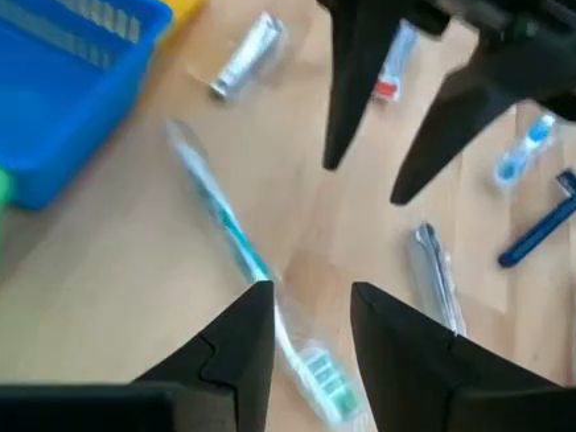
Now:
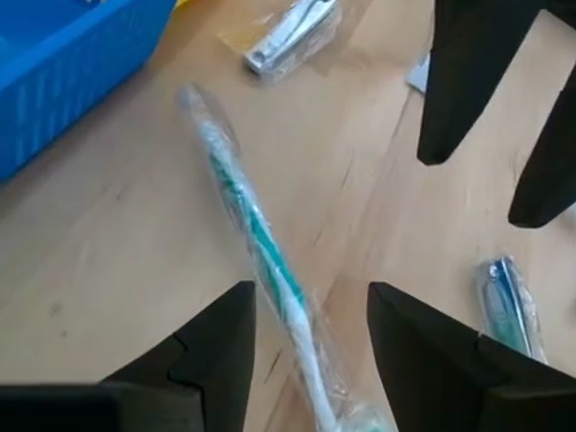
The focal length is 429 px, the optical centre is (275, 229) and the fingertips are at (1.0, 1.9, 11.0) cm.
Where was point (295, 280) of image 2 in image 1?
[261, 258]
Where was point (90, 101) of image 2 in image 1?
[98, 141]
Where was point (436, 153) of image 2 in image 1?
[330, 161]
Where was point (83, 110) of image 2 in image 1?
[93, 147]
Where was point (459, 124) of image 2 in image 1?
[342, 140]
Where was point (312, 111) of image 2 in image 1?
[269, 123]
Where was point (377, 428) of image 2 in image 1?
[323, 355]
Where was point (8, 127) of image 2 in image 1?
[50, 175]
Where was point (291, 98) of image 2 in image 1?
[251, 113]
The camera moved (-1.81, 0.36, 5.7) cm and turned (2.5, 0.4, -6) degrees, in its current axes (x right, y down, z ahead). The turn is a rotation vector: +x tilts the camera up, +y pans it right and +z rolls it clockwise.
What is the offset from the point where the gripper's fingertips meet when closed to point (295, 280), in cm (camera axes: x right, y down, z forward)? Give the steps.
In image 1: (261, 258)
Lens distortion: small
Corrected for the turn = (261, 258) rotated by (-2.5, -0.4, 6) degrees = (254, 275)
Parallax in x = 254 - 295 = -41 px
Pixels from centre = 254 - 275 = -21 px
Depth = (focal length × move right - pixels from centre × move ahead) / parallax = (429 × (-1.81) - (-21) × 5.7) / (-41) = (-776.49 - (-119.7)) / (-41) = -656.79 / (-41) = 16.0 cm
Right of the camera = (x - centre x) × depth / focal length = (295 - 275) × 16.0 / 429 = 0.7 cm
Down from the camera = (y - centre y) × depth / focal length = (280 - 229) × 16.0 / 429 = 1.9 cm
Offset = (right, down, depth) - fingertips = (0.7, 1.9, 16.0) - (1.0, 1.9, 11.0) = (-0.3, 0.0, 5.0) cm
Between the fingers? no
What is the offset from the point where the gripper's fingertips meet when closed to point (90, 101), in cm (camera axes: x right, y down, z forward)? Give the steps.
In image 1: (98, 141)
Lens distortion: small
Corrected for the turn = (98, 141) rotated by (-2.5, -0.4, 6) degrees = (105, 142)
Parallax in y = 142 - 101 = 41 px
Pixels from centre = 142 - 229 = -87 px
Depth = (focal length × move down - pixels from centre × move ahead) / parallax = (429 × 0.36 - (-87) × 5.7) / 41 = (154.44 - (-495.9)) / 41 = 650.34 / 41 = 15.9 cm
Right of the camera = (x - centre x) × depth / focal length = (90 - 275) × 15.9 / 429 = -6.9 cm
Down from the camera = (y - centre y) × depth / focal length = (101 - 229) × 15.9 / 429 = -4.7 cm
Offset = (right, down, depth) - fingertips = (-6.9, -4.7, 15.9) - (1.0, 1.9, 11.0) = (-7.9, -6.6, 4.9) cm
Between the fingers? no
